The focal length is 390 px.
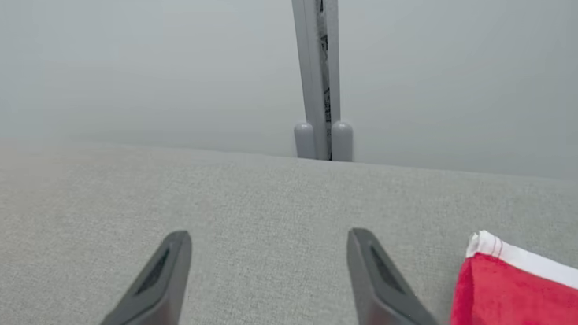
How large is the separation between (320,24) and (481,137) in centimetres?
33.3

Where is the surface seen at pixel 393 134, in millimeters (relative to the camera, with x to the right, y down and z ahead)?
(190, -50, 733)

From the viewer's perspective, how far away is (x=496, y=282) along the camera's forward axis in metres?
0.274

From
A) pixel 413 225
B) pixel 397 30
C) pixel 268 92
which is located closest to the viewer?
pixel 413 225

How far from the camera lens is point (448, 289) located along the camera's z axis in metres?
0.323

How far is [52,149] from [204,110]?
0.303 metres

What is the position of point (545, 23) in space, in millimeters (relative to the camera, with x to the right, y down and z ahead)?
(341, -186, 540)

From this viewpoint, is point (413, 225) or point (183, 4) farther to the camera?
point (183, 4)

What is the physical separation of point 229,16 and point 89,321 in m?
0.505

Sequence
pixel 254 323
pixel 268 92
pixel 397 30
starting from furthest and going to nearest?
pixel 268 92 → pixel 397 30 → pixel 254 323

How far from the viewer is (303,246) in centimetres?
37.0

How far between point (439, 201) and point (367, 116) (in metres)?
0.334

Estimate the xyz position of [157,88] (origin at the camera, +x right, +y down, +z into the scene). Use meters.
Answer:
(-0.270, -0.150, 0.782)

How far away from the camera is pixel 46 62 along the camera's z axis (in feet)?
2.639

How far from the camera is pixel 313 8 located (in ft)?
2.015

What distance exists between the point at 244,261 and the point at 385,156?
48.1cm

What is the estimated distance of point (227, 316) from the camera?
1.041ft

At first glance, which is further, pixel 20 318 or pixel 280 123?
pixel 280 123

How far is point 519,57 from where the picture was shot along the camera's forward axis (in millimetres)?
580

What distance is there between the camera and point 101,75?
793 mm

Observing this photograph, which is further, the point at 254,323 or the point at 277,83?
the point at 277,83

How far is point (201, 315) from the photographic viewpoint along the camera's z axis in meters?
0.320

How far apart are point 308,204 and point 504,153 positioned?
0.448 m
